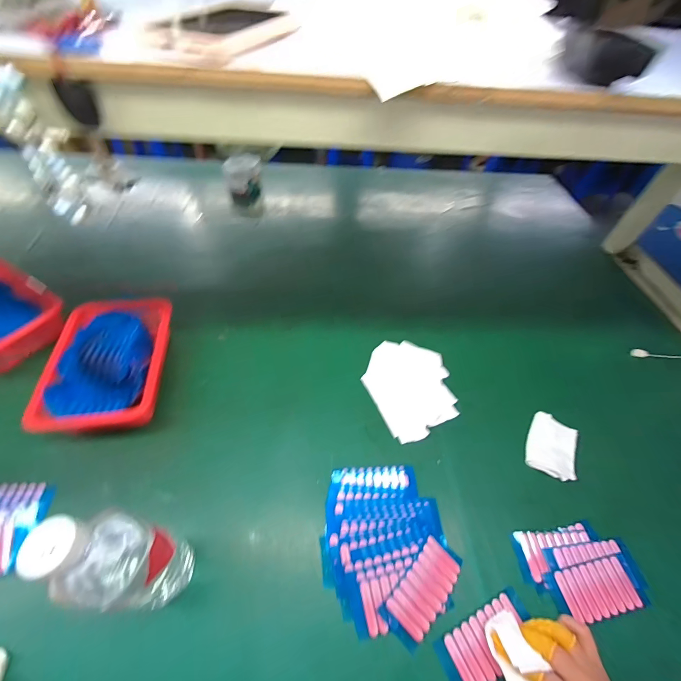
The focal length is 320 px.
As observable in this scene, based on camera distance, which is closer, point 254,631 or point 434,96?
point 434,96

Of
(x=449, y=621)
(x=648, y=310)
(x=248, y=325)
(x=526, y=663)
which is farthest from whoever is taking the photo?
(x=648, y=310)

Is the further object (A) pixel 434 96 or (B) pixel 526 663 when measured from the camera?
(B) pixel 526 663

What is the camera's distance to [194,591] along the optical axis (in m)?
0.383

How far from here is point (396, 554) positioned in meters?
0.390

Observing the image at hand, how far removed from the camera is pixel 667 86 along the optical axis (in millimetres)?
721

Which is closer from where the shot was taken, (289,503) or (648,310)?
(289,503)

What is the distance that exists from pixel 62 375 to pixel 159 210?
0.540 meters

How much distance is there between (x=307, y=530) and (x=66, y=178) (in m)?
0.450

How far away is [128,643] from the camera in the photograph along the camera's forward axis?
35.0cm

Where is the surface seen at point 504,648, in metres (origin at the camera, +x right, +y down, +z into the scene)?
(0.169, 0.316, 0.333)

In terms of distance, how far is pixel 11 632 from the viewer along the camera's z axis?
34.3 cm

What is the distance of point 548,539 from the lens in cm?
42.9

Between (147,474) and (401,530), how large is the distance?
350 millimetres

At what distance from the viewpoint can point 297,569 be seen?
15.69 inches

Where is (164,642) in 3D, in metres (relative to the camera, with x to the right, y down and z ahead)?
(-0.193, 0.332, 0.356)

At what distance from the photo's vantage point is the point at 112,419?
1.478 ft

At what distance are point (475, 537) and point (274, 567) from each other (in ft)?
0.854

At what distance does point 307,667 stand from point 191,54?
57.0 cm

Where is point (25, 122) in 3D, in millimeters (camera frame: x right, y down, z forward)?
(-236, -164, 243)

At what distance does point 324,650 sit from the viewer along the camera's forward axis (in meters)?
0.358

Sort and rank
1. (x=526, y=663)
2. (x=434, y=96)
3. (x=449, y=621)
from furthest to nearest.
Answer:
(x=449, y=621) > (x=526, y=663) > (x=434, y=96)

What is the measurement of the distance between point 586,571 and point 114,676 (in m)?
0.544
